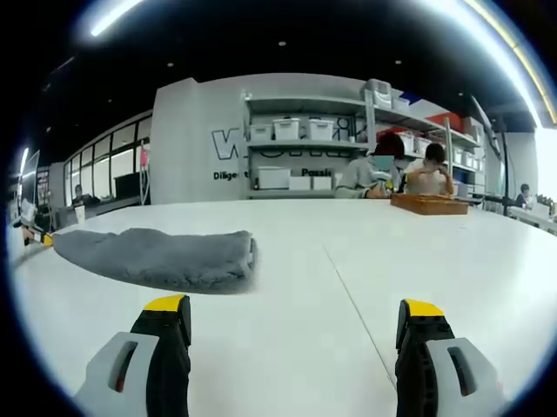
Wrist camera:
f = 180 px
| depth at the spot at pixel (176, 190) (m) | 2.51 |
| far object the spot at pixel (350, 180) vs the spot at pixel (224, 281) | spot at pixel (350, 180) |
| sensor-to-spot at pixel (289, 166) distance (m) | 2.57 |
| the spot at pixel (157, 98) observed depth (m) | 2.01 |
| the spot at pixel (167, 151) depth (m) | 2.32 |
| camera depth of the spot at pixel (386, 129) (m) | 2.48 |
